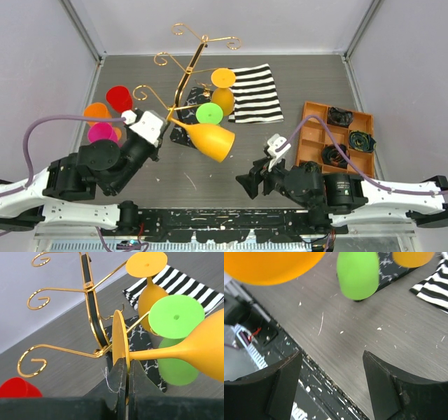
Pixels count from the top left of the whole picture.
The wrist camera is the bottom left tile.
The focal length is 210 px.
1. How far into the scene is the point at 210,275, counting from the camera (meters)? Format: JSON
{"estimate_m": 0.669}
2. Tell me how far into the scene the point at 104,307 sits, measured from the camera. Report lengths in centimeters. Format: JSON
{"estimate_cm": 75.7}
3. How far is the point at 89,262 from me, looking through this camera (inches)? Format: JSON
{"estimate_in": 17.2}
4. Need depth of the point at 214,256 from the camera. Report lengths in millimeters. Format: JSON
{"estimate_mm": 711}
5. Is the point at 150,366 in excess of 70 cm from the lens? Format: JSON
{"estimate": false}
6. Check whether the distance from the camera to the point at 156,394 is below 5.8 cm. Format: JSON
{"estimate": false}
